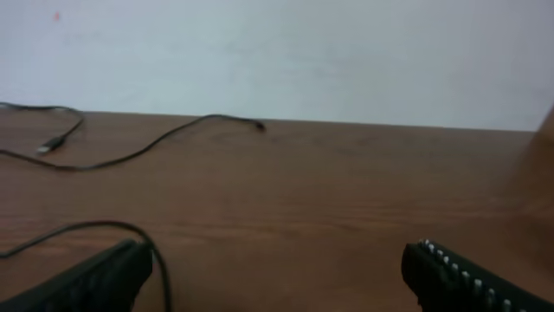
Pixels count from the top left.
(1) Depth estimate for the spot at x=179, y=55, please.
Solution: 20.9 inches
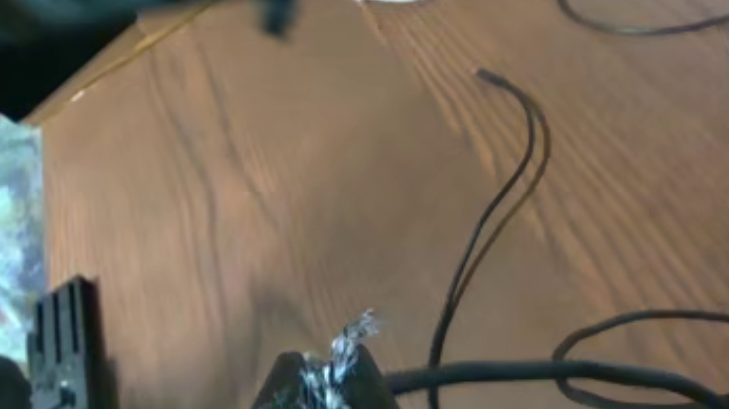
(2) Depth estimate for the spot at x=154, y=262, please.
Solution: 26.4 inches
